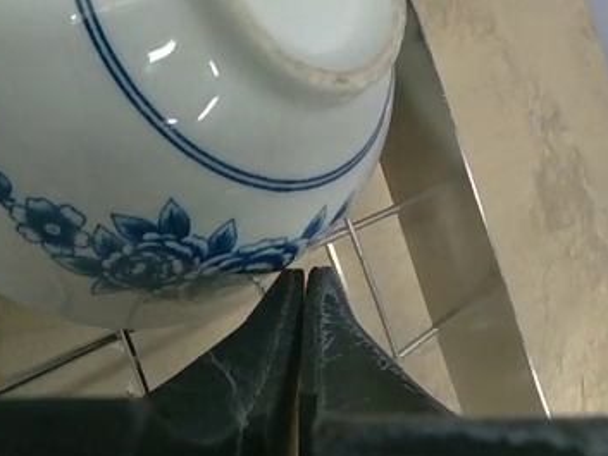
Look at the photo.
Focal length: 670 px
Q: Tell me the distance between the camera and the spot at x=161, y=88. (Unit: centimeters) Answer in JSON.
A: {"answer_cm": 9.9}
Q: What's the difference between how far the spot at x=424, y=200 is and how far the spot at x=357, y=76 is from the camera (centimeters)? Answer in JSON.
A: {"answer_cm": 9.0}
Q: nearer the camera? the spot at x=484, y=369 or the spot at x=135, y=152
Answer in JSON.
A: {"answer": "spot at x=135, y=152"}
Q: If you measured straight from the spot at x=231, y=286 to the spot at x=484, y=369 with a ruler, what would you get (centimeters)? Answer in JSON.
A: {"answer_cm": 11.0}
Q: Distance, the spot at x=169, y=272 to the spot at x=424, y=200 (centimeters)? Answer in JSON.
A: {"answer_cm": 10.4}
Q: For this image, is the spot at x=169, y=272 less than 5.7 cm away from the camera? Answer in JSON.
A: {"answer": false}
Q: Please report the distance between the lens and the spot at x=231, y=286. (Unit: centimeters) Answer in JSON.
A: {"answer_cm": 12.9}
